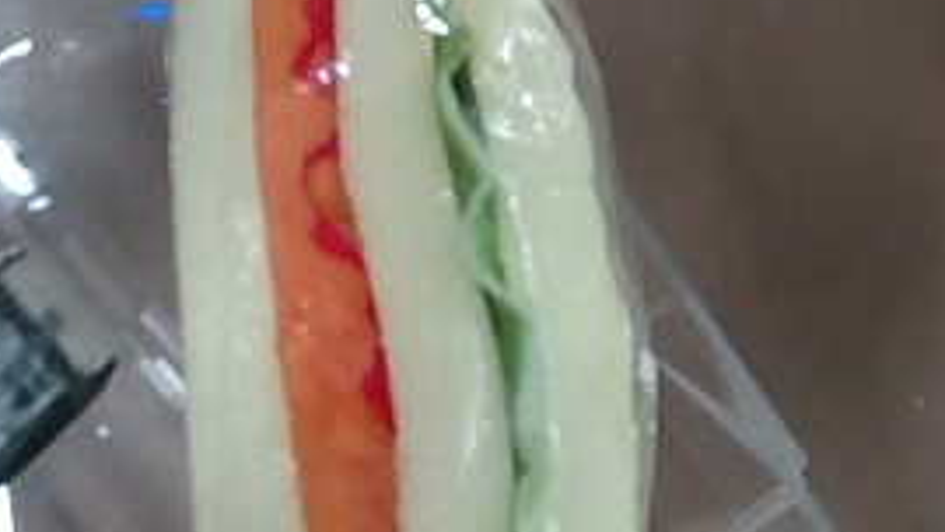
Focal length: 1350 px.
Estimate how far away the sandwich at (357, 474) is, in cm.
13.8
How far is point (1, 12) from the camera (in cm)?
32.8
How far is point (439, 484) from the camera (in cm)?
13.3
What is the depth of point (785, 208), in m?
0.383
